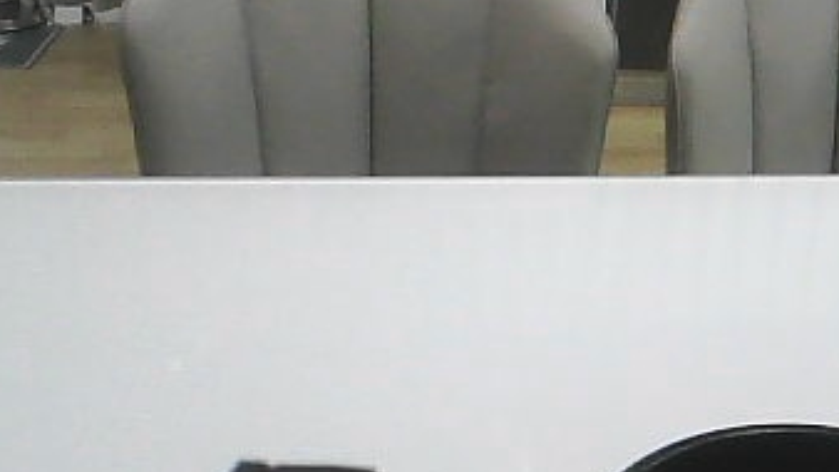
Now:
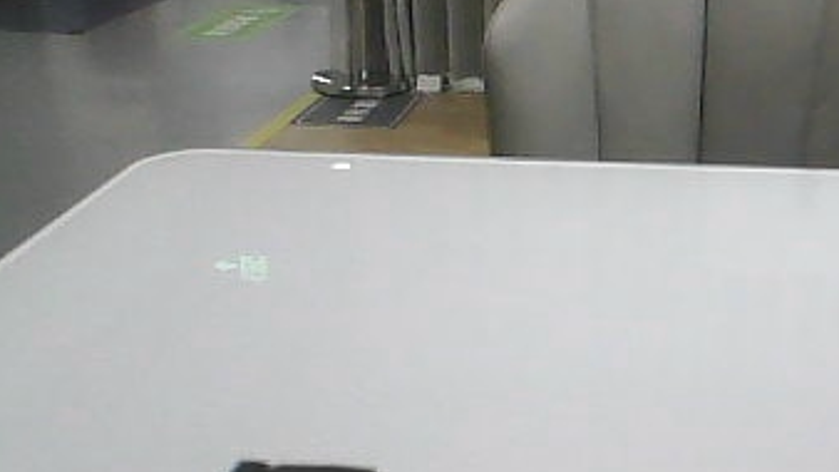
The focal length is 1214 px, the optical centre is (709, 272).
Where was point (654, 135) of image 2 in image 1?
[320, 119]
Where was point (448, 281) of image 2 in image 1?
[82, 342]
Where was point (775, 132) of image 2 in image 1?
[450, 110]
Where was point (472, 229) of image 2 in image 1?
[110, 272]
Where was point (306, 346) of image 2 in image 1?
out of view
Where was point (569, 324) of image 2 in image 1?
[221, 384]
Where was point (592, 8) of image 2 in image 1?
out of view
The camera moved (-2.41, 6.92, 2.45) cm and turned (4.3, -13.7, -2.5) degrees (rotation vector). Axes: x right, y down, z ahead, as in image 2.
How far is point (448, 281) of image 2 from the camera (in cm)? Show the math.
In image 1: (82, 342)
Lens distortion: small
Without the rotation = (82, 342) rotated by (-4.3, 13.7, 2.5) degrees = (408, 405)
Disparity in y = 405 - 281 = 124 px
Pixels from centre = 405 - 272 = 133 px
Depth = (focal length * move down - pixels from centre * move ahead) / disparity = (1214 * 6.92 - 133 * 2.45) / 124 = (8400.88 - 325.85) / 124 = 8075.03 / 124 = 65.1 cm
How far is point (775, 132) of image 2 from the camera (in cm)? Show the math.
In image 1: (450, 110)
Lens distortion: small
Without the rotation = (450, 110) rotated by (-4.3, 13.7, 2.5) degrees = (750, 200)
Disparity in y = 200 - 132 = 68 px
Pixels from centre = 200 - 272 = -72 px
Depth = (focal length * move down - pixels from centre * move ahead) / disparity = (1214 * 6.92 - (-72) * 2.45) / 68 = (8400.88 - (-176.4)) / 68 = 8577.28 / 68 = 126.1 cm
